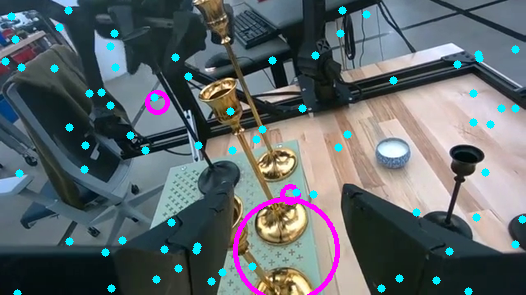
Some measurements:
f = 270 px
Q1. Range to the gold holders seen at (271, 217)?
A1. around 32.0 cm

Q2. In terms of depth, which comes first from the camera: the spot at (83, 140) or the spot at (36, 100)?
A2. the spot at (36, 100)

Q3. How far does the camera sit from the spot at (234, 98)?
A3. around 21.0 cm

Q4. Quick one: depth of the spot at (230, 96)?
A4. around 20.4 cm

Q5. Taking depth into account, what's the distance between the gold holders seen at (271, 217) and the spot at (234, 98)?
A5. around 16.8 cm

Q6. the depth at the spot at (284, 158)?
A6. around 39.2 cm

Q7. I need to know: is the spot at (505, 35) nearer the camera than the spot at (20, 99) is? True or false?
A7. false

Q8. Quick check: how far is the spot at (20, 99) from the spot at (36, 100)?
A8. around 4.8 cm

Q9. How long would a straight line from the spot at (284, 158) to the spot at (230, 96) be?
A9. around 20.3 cm

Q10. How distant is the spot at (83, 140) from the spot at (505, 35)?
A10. around 315.6 cm

